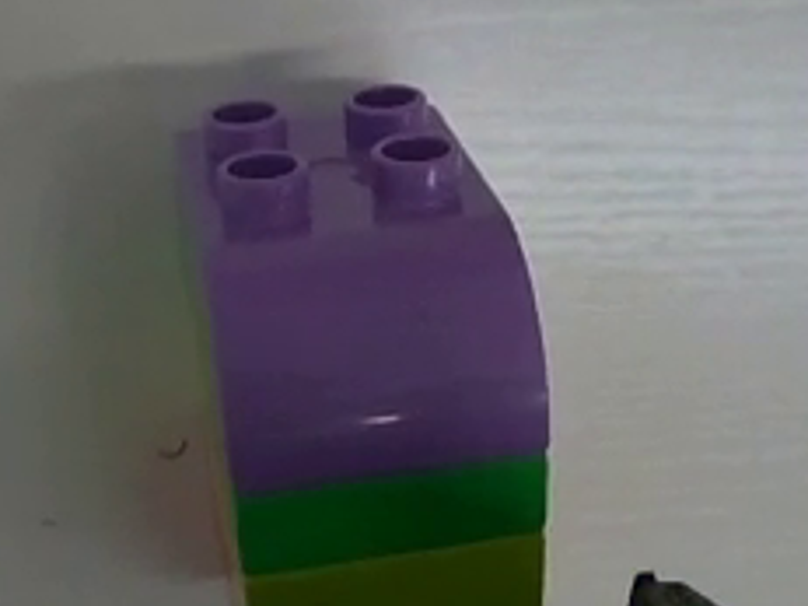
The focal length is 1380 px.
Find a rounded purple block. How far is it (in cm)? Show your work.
Pixel: (369, 303)
Edges: (209, 315), (522, 259)
Apparent span = √((522 − 209)² + (315 − 259)²) = 318 px
Actual span ≈ 2.9 cm
Distance = focal length × actual span / apparent span = 1380 × 2.9 / 318 = 12.6 cm
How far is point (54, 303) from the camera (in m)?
0.185
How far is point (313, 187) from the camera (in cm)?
14.0
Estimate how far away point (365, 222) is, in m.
0.133
